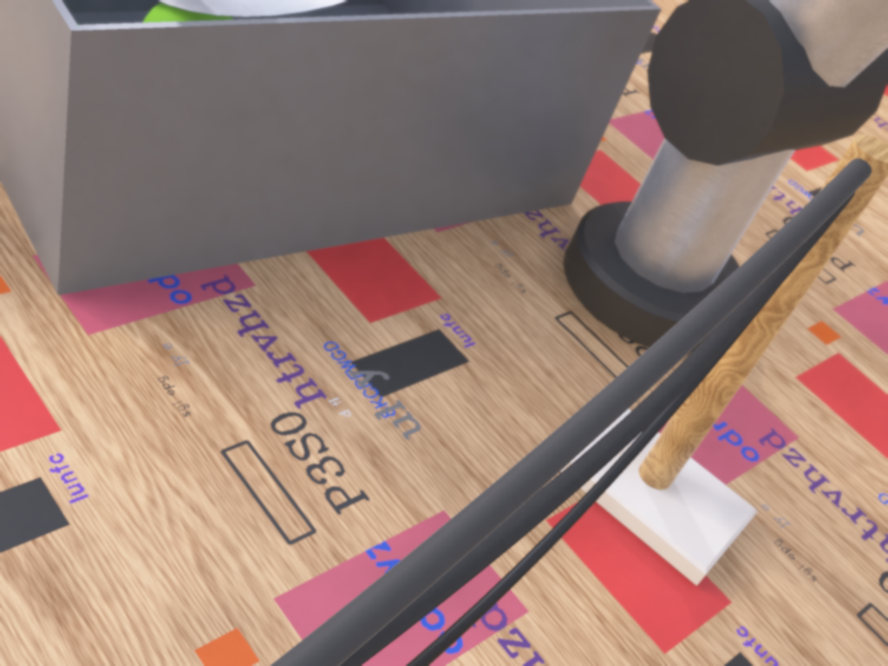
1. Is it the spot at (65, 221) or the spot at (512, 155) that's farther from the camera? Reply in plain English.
The spot at (512, 155), it's more distant.
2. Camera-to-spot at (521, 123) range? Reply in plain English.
I'd estimate 0.712 m.
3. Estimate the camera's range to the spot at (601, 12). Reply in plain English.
0.675 m.
